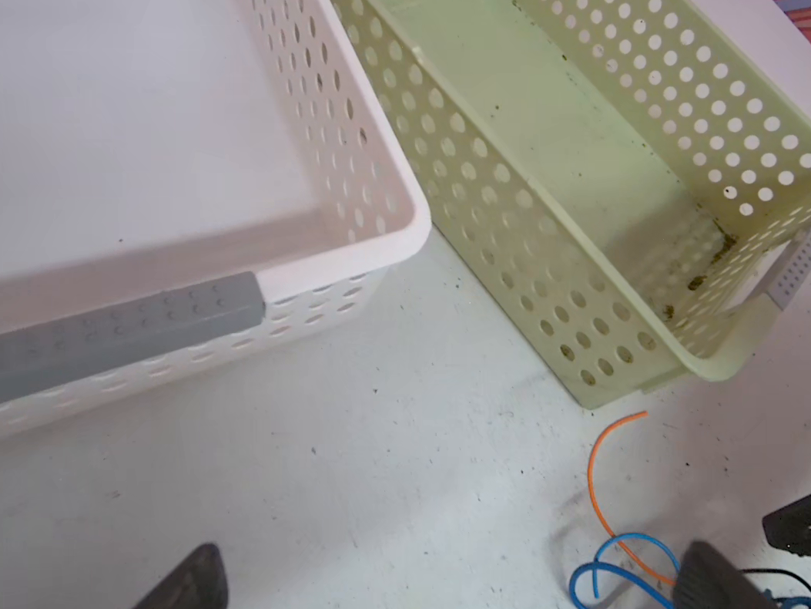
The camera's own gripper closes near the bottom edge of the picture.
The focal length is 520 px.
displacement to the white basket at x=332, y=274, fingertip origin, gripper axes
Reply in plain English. 3.6 centimetres to the left, 1.7 centimetres up and 8.6 centimetres forward in the gripper frame.
